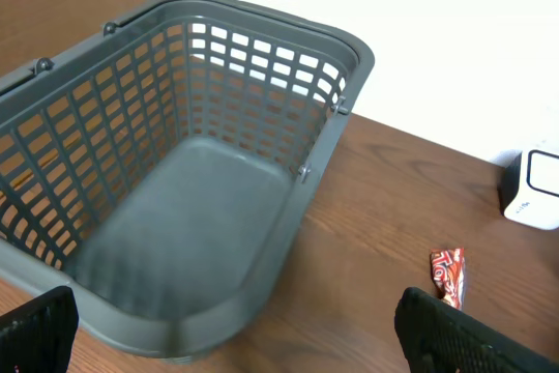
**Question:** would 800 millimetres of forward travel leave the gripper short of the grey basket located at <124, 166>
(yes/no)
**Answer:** No.

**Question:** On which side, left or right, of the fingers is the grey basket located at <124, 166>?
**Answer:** left

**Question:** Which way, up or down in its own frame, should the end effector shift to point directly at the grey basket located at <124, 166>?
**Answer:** Down.

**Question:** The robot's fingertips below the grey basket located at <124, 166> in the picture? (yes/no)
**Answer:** Yes.

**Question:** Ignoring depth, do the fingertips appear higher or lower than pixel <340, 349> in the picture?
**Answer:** Higher.

